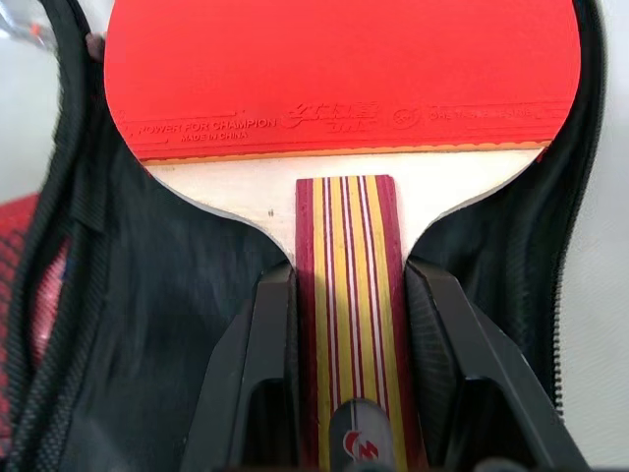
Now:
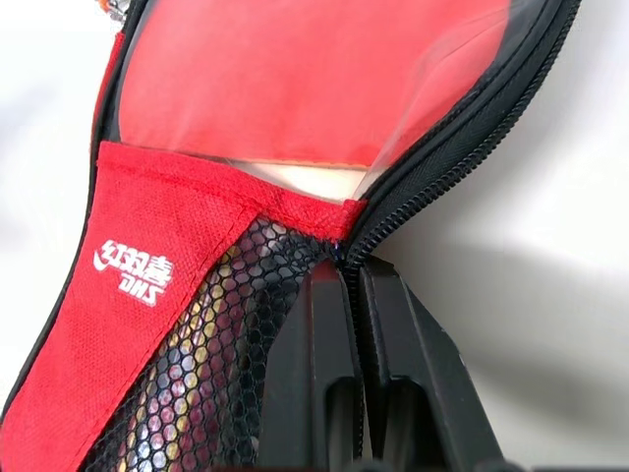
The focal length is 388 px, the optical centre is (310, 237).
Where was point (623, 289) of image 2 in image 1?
out of view
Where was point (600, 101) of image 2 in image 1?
out of view
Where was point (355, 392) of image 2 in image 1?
on the gripper
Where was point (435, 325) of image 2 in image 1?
on the gripper
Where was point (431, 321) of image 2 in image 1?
on the gripper
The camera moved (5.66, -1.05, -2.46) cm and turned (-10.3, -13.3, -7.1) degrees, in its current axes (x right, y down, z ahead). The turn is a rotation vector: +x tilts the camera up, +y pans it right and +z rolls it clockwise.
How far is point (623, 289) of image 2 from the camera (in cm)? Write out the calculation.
Match in image 1: out of view, so can't triangulate
Depth by eye ~ 9.4 cm
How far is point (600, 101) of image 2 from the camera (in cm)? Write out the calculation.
Match in image 1: out of view, so can't triangulate
Depth by eye ~ 10.4 cm
